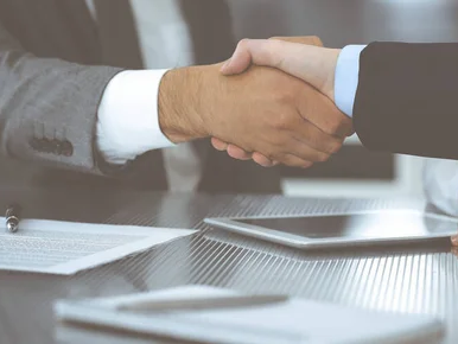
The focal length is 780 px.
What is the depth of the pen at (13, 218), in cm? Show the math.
Edges: (12, 203), (12, 233)
Actual size across the line of sight ≈ 3.7 cm
Size in the image = 233 - 203 = 30 px
Depth = focal length * actual size / size in the image = 780 * 3.7 / 30 = 96.2 cm
